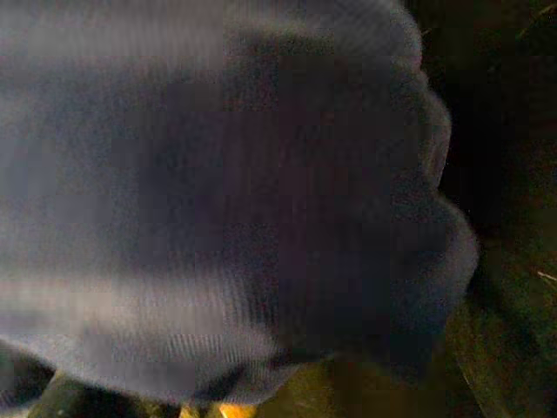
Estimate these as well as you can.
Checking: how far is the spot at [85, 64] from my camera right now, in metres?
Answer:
0.053 m
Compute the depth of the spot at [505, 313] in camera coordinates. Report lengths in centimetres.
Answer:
6.6 cm
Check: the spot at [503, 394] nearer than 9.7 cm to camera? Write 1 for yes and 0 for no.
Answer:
1
